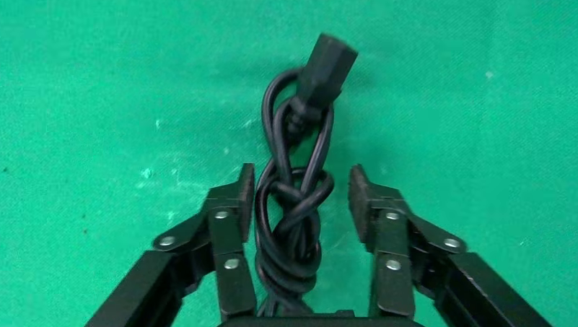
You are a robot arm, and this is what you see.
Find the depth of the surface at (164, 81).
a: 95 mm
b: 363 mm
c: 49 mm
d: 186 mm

d

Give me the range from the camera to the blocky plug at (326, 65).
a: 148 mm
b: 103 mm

a

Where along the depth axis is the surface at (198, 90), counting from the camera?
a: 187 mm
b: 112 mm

a

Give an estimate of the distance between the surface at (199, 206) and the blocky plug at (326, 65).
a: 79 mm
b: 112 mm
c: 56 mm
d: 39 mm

b

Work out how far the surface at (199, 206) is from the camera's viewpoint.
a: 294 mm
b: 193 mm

b

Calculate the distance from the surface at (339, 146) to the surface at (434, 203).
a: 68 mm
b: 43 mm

a

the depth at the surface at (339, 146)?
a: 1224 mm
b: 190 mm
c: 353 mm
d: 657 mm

b

